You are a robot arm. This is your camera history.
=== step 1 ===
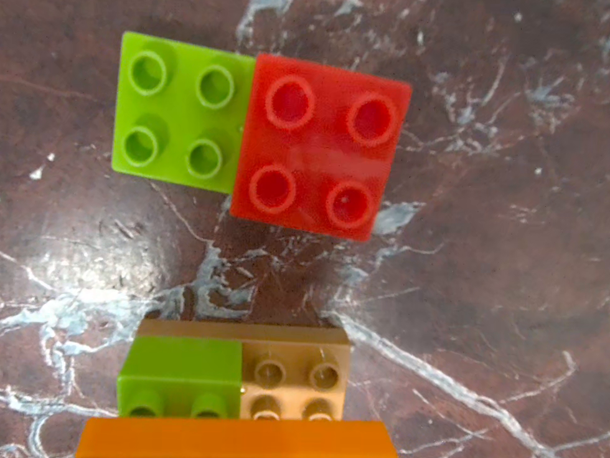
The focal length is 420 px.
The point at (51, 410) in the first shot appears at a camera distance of 130 mm.
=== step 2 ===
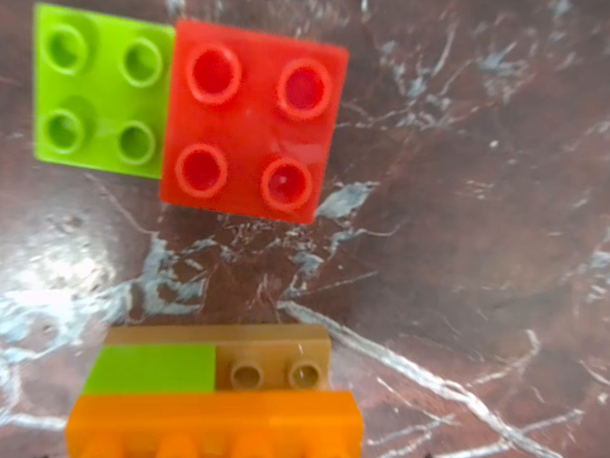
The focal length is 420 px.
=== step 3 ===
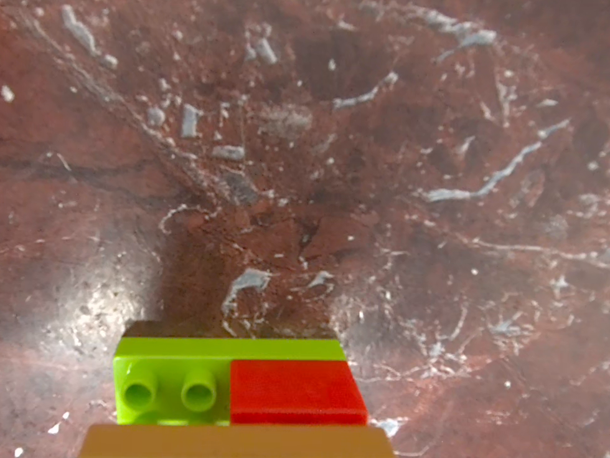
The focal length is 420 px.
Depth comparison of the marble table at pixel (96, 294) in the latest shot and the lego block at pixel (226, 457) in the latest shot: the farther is the marble table.
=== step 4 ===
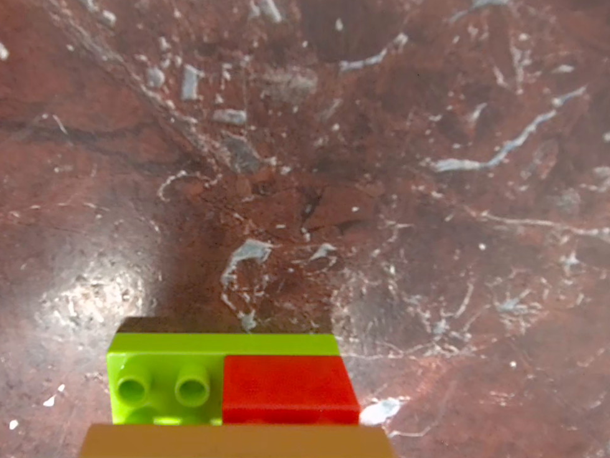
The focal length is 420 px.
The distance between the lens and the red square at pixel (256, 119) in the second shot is 79 mm.
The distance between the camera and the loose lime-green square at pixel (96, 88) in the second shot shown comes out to 88 mm.
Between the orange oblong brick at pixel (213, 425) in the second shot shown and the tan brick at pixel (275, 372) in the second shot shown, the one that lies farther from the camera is the tan brick.
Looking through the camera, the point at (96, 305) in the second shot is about 113 mm away.
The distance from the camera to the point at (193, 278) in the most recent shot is 112 mm.
